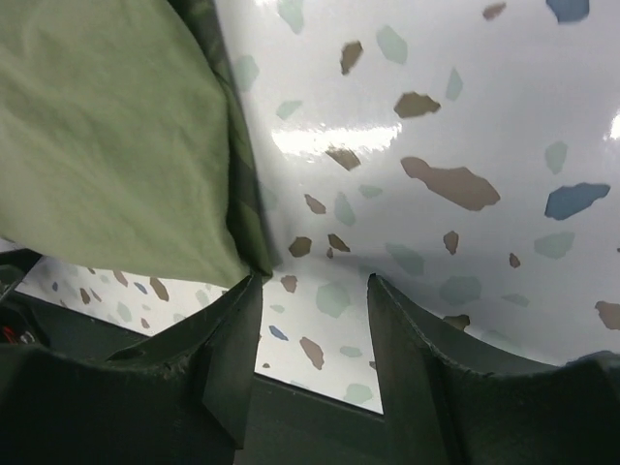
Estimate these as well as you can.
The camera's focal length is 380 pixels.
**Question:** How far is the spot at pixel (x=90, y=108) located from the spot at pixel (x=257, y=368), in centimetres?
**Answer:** about 16.2 cm

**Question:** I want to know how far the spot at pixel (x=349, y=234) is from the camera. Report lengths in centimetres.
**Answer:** about 14.8 cm

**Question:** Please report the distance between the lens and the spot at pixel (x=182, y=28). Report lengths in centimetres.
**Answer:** about 13.0 cm

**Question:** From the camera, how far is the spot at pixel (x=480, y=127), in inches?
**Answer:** about 4.2 in

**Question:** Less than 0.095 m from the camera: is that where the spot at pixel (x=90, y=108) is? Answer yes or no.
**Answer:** no

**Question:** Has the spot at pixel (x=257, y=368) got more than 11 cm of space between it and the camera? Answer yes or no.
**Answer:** yes

